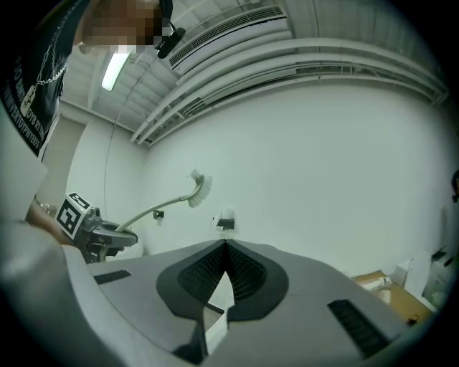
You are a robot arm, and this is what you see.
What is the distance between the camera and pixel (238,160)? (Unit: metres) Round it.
Its depth is about 1.01 metres.

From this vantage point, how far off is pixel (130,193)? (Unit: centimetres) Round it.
About 176 centimetres.

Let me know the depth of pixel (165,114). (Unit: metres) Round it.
The depth is 1.34 metres.

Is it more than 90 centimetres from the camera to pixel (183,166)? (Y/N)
Y

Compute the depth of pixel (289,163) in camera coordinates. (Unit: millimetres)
Close to 786 millimetres.

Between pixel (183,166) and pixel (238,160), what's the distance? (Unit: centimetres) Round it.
My estimate is 77 centimetres.

